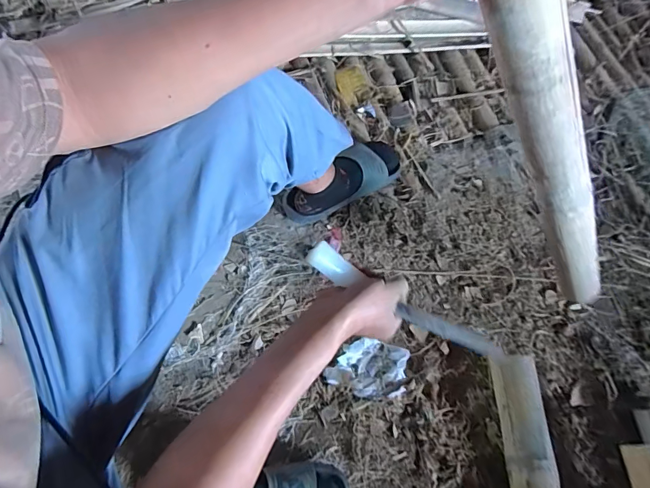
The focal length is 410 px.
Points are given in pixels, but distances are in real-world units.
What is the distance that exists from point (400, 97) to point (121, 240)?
0.837 m

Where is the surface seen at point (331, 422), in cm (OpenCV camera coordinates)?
(1.0, 31.7, 73.1)

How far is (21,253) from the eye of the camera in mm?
390

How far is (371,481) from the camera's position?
0.703 metres

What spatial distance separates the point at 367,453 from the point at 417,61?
92.8 centimetres

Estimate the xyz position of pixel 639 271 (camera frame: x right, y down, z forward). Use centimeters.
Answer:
(68.7, 6.0, 98.0)

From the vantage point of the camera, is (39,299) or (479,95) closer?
(39,299)

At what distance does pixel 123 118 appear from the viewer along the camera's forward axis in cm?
32.0

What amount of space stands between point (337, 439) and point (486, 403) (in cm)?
28.3

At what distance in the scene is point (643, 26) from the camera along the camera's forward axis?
1.252 meters

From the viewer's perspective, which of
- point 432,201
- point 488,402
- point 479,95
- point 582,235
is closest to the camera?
point 582,235

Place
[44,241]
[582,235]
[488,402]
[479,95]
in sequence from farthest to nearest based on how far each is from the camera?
1. [479,95]
2. [488,402]
3. [582,235]
4. [44,241]

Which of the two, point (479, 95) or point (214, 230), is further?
point (479, 95)

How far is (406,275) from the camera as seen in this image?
883 mm

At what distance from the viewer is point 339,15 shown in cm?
29.5

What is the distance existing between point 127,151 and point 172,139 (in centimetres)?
4.5

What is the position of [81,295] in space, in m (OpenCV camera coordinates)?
(-0.245, 0.052, 0.386)

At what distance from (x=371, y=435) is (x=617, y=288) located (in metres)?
0.642

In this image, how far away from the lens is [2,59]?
0.856ft

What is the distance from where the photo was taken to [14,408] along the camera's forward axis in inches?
11.17

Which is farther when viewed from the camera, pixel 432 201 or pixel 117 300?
pixel 432 201

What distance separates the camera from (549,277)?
0.912 m

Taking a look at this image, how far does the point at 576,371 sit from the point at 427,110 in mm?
653
